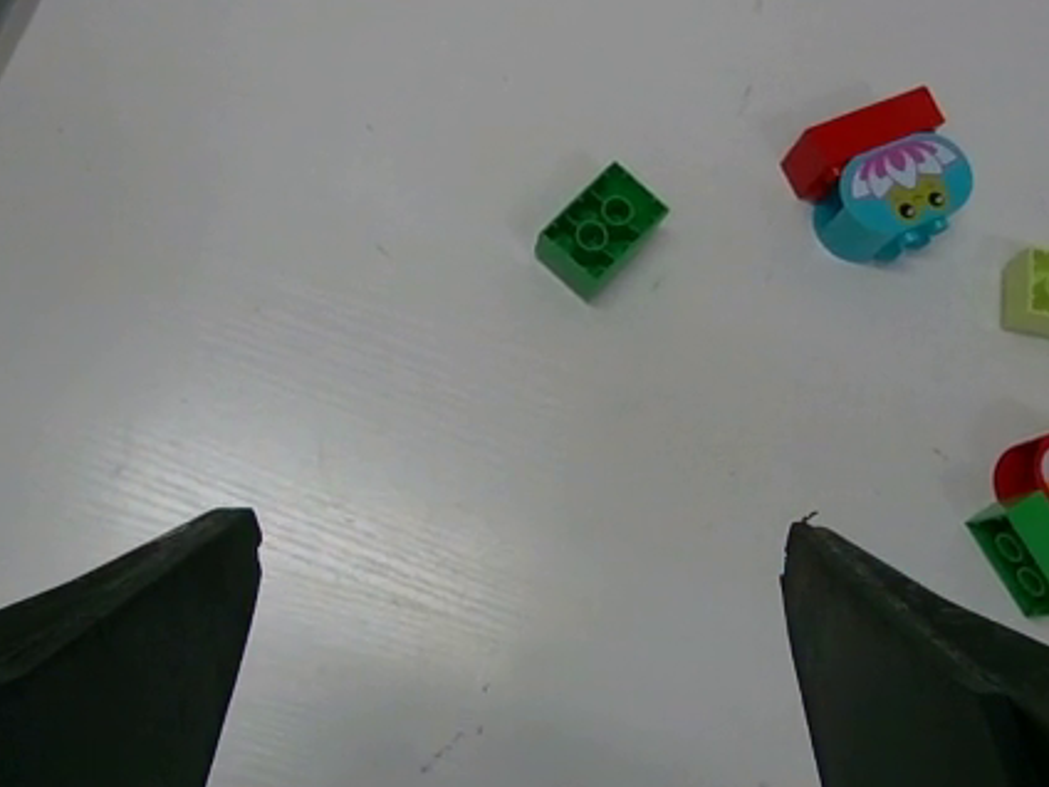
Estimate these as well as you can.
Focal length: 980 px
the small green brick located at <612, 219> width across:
1.3 in
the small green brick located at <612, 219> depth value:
15.9 in
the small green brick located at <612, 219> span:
2.0 in
